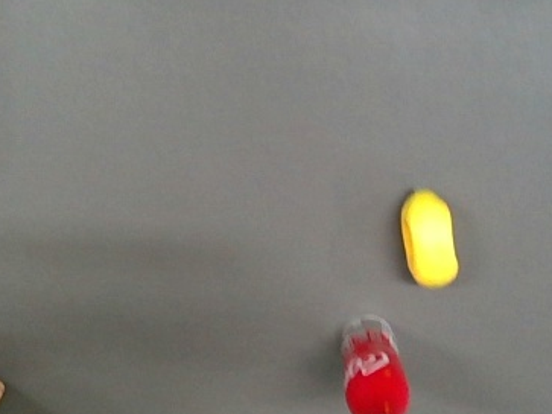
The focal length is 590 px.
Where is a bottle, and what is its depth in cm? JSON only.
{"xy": [376, 384], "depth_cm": 45.3}
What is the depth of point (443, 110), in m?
0.510
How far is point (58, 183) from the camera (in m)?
0.544
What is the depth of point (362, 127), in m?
0.518
